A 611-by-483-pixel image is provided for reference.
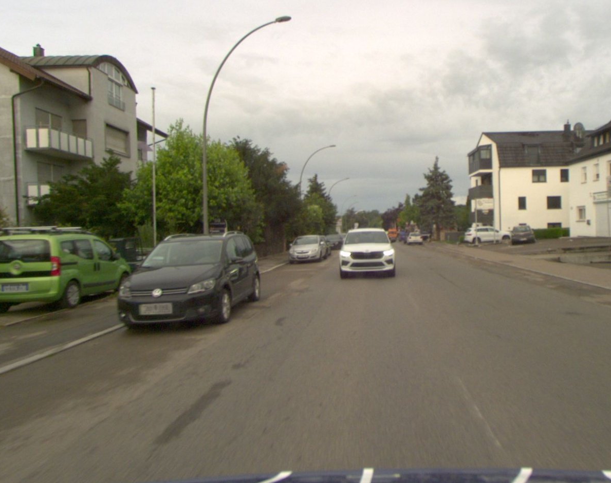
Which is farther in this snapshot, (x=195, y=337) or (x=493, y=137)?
(x=493, y=137)

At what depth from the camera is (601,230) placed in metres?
34.6

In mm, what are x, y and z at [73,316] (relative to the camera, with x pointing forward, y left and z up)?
(10908, 4853, -1608)

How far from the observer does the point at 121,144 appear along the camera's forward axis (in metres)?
31.6

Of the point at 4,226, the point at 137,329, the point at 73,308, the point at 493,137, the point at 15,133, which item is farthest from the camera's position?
the point at 493,137

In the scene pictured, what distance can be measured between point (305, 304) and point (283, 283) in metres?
4.82

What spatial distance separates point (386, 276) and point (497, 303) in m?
6.70

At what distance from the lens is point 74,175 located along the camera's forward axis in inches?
1124

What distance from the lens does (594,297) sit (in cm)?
1073

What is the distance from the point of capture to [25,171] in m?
25.0

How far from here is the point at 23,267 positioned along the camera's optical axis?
420 inches

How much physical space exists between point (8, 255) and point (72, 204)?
1352 cm

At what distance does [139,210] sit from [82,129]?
9187mm

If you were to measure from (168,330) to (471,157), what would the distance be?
51.3m

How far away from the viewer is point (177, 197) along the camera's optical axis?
22.9 meters

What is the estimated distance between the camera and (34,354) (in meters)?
7.62

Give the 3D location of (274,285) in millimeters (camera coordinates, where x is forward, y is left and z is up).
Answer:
(15353, 855, -1432)

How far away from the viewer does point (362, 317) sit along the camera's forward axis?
893cm

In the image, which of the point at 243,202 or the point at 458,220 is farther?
the point at 458,220

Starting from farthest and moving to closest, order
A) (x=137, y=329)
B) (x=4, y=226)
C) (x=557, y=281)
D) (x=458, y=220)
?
(x=458, y=220), (x=4, y=226), (x=557, y=281), (x=137, y=329)

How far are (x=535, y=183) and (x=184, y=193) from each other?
123 ft

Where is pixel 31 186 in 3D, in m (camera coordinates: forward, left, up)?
(25.27, 13.22, 2.72)

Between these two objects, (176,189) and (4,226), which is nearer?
(4,226)
